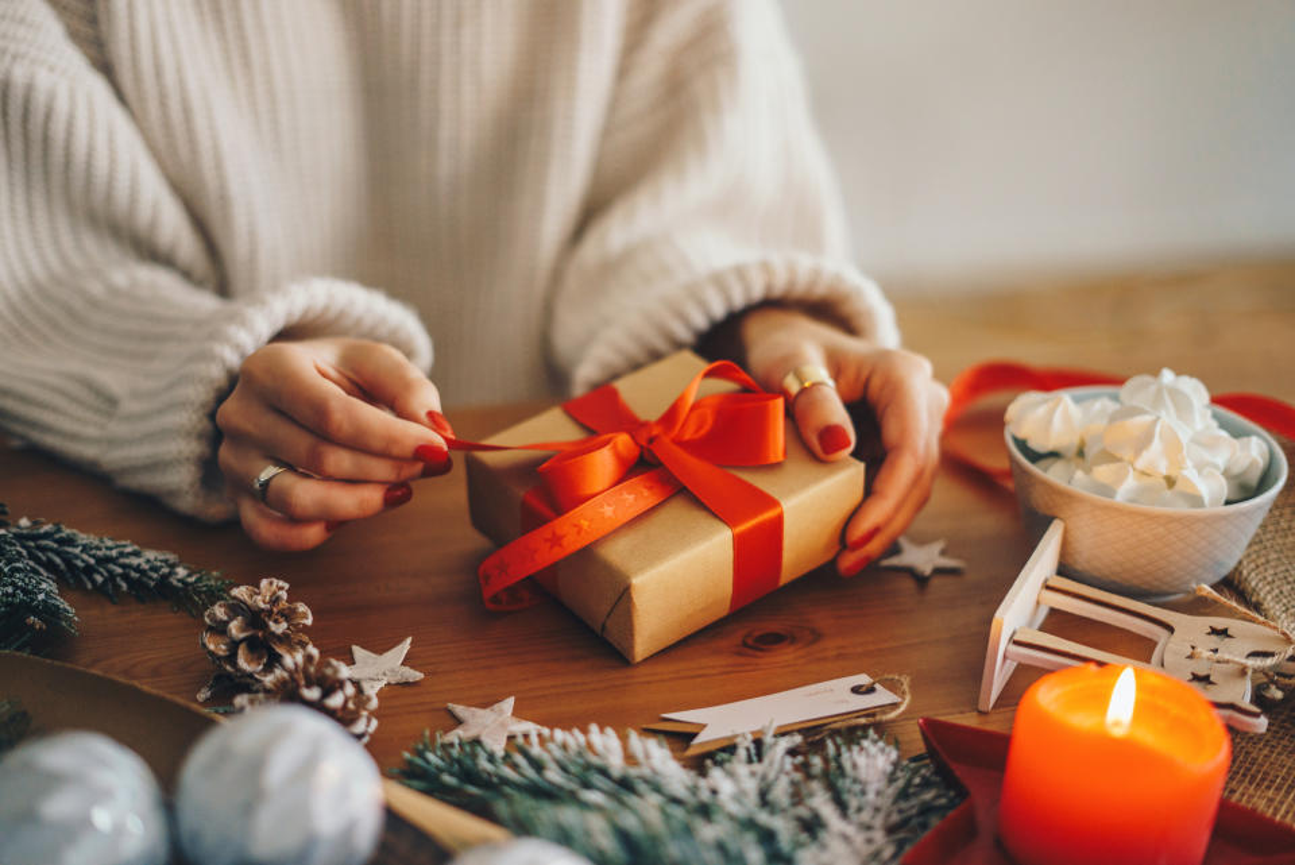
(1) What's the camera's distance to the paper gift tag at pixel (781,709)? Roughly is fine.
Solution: 48 centimeters
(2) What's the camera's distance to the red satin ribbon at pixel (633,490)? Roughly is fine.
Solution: 53 centimeters
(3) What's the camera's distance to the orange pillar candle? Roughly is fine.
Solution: 39 centimeters
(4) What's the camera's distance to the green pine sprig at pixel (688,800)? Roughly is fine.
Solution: 41 centimeters
